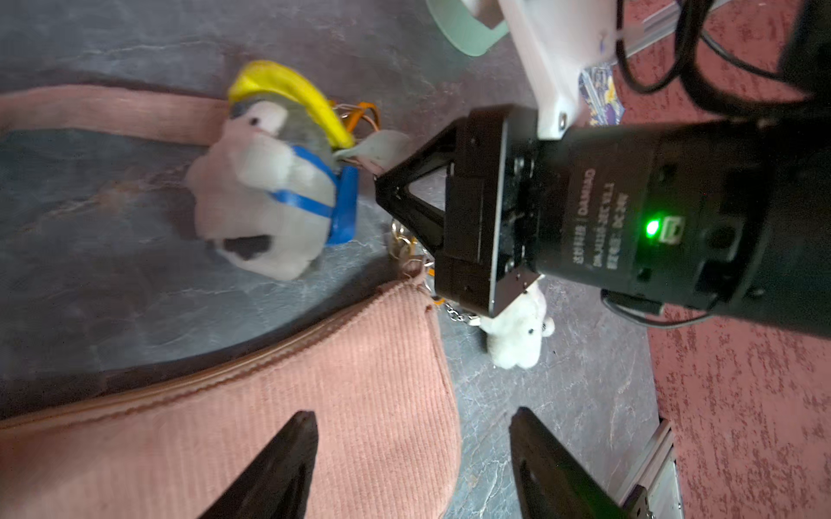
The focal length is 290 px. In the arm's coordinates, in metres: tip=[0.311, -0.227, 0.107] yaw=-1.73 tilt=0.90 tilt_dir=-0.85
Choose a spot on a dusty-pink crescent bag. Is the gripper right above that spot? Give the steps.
Dusty-pink crescent bag: pixel (314, 386)
Spot straight below the gripper: (320, 381)
Gap right in the image ≈ -0.002 m
Gap up in the image ≈ -0.001 m
Image right, in the arm's axes = (cos(yaw), sin(yaw)) = (cos(-1.73), sin(-1.73)) = (-0.159, -0.987)
Image up, in the arm's axes = (-sin(yaw), cos(yaw)) = (0.987, -0.159)
Move = gap right · image right + gap up · image up = -0.002 · (-0.159, -0.987) + (-0.001) · (0.987, -0.159) = (-0.001, 0.002) m
New position = tip + move = (0.311, -0.227) + (-0.001, 0.002) = (0.310, -0.225) m
Length of the move = √((-0.001)² + 0.002²) = 0.002 m
Lined up (within 0.02 m)? 0.002 < 0.02, so yes
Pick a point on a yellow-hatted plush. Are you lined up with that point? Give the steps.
Yellow-hatted plush: pixel (265, 180)
Spot straight below the gripper: (320, 381)
Gap right in the image ≈ -0.042 m
Gap up in the image ≈ 0.080 m
Image right, in the arm's axes = (cos(yaw), sin(yaw)) = (cos(-1.73), sin(-1.73)) = (-0.159, -0.987)
Image up, in the arm's axes = (-sin(yaw), cos(yaw)) = (0.987, -0.159)
Move = gap right · image right + gap up · image up = -0.042 · (-0.159, -0.987) + 0.080 · (0.987, -0.159) = (0.086, 0.029) m
New position = tip + move = (0.311, -0.227) + (0.086, 0.029) = (0.397, -0.198) m
Length of the move = √(0.086² + 0.029²) = 0.091 m
Lined up (within 0.02 m)? 0.091 ≥ 0.02, so no
